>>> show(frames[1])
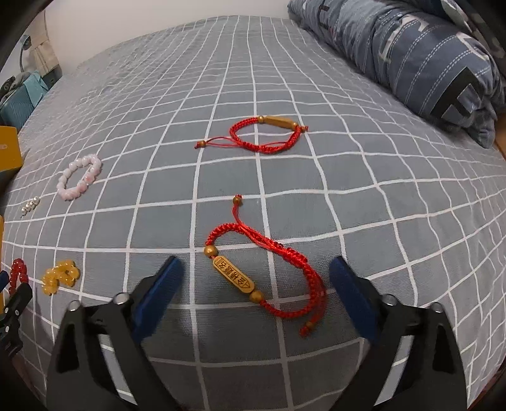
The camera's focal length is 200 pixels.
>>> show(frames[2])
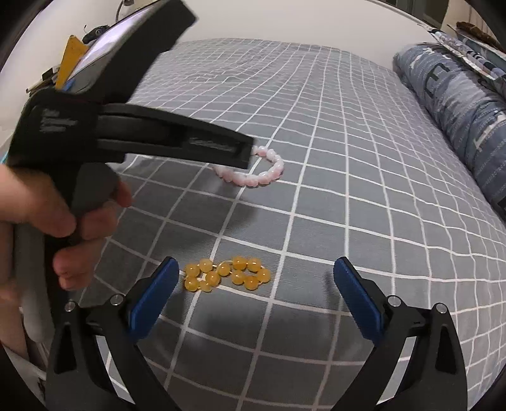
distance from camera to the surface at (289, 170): 20 cm.
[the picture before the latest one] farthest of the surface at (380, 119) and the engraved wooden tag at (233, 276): The surface at (380, 119).
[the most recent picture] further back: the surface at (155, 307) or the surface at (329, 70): The surface at (329, 70).
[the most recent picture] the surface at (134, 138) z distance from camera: 7 cm.
